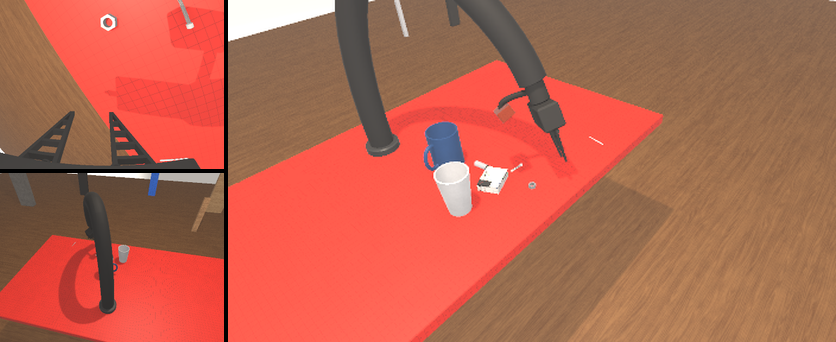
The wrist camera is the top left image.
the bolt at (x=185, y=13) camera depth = 13 cm
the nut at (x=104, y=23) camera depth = 16 cm
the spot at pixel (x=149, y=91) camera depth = 19 cm
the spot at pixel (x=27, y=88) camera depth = 135 cm
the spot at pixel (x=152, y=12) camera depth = 15 cm
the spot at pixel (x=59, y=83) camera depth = 117 cm
